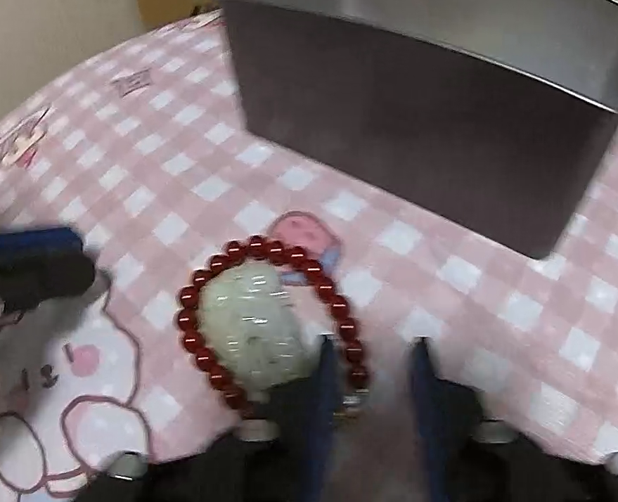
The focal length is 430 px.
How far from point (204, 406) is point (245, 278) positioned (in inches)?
1.73

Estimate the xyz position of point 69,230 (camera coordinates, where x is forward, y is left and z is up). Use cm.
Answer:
(14.4, 8.9, 0.7)

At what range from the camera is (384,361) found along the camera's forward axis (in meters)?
0.12

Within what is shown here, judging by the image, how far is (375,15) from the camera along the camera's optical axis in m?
0.20

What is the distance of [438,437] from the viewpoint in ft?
0.26

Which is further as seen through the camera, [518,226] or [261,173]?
[261,173]

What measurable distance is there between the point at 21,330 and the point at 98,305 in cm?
3.9

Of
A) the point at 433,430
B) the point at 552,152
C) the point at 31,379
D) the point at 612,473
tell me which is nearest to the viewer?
the point at 612,473

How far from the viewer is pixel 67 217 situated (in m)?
0.17

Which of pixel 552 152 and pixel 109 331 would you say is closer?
pixel 552 152

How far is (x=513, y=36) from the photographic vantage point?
0.541ft

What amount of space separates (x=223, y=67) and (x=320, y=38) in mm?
117

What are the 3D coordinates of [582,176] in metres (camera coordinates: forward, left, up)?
(0.102, -0.075, 0.021)

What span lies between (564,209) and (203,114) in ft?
0.53

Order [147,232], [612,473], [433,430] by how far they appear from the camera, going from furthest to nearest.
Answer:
[147,232], [433,430], [612,473]

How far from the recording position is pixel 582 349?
0.385 feet

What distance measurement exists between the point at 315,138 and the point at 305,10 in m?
0.05

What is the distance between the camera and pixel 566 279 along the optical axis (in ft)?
0.43

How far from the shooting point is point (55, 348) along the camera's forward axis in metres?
0.14

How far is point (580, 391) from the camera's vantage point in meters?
0.11

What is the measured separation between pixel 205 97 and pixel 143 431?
157mm

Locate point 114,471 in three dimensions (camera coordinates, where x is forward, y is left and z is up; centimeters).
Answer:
(6.8, 3.8, -4.0)

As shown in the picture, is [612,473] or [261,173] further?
[261,173]
